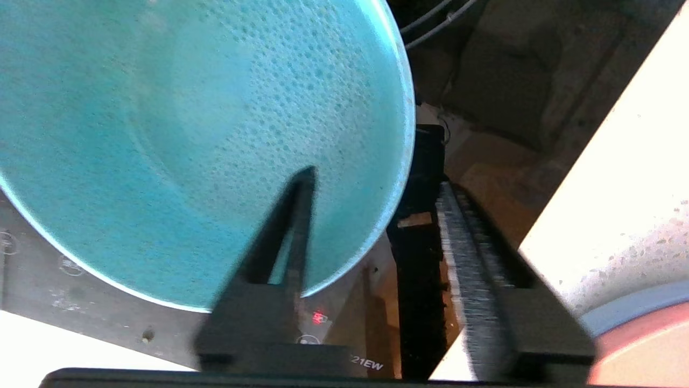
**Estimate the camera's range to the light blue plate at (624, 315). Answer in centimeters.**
16.1 centimeters

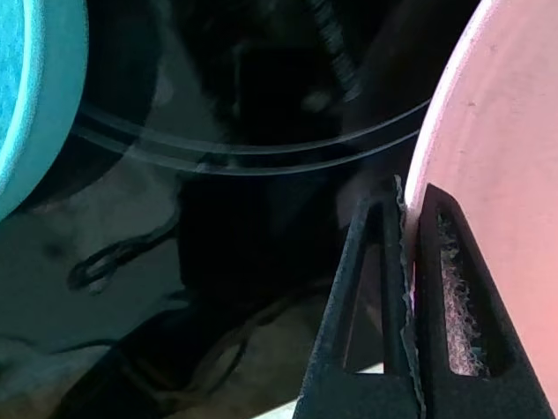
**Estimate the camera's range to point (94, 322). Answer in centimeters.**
15.9 centimeters

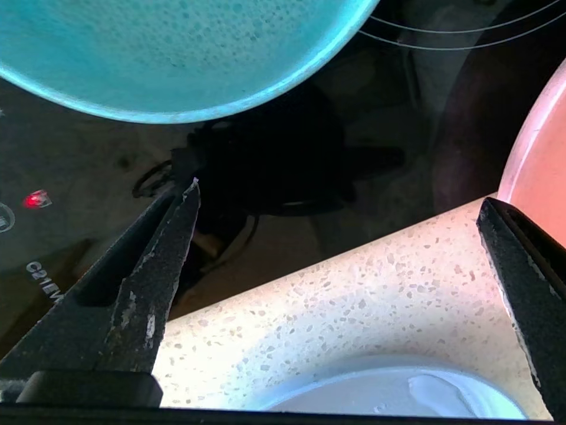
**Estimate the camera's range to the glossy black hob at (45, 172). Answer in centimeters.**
14.2 centimeters

